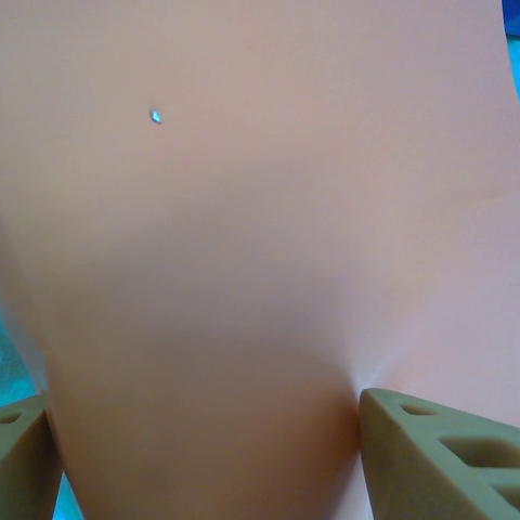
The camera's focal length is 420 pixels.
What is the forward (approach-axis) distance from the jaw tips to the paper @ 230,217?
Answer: 24 mm
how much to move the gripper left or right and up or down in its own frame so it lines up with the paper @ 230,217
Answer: right 5 mm and up 37 mm
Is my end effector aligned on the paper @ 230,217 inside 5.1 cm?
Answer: yes
